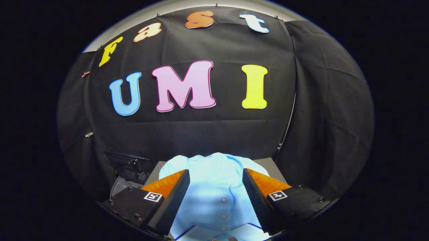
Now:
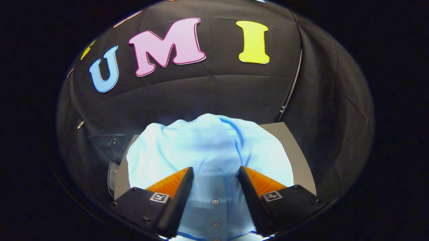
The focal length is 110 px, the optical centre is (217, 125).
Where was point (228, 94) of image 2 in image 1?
[232, 136]
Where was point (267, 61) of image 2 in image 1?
[265, 105]
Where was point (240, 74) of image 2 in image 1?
[243, 118]
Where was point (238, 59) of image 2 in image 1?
[241, 106]
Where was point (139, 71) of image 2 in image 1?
[159, 107]
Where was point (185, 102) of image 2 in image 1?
[196, 140]
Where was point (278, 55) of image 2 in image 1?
[275, 97]
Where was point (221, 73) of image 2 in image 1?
[227, 118]
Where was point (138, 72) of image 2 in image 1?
[158, 107]
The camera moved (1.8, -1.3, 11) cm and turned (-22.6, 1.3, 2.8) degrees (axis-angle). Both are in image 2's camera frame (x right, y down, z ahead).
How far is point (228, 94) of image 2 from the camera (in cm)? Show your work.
Match in image 1: (232, 136)
Lens distortion: too large to triangulate
Depth by eye ≈ 53.8 cm
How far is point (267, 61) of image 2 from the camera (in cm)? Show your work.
Match in image 1: (265, 105)
Lens distortion: too large to triangulate
Depth by eye ≈ 40.5 cm
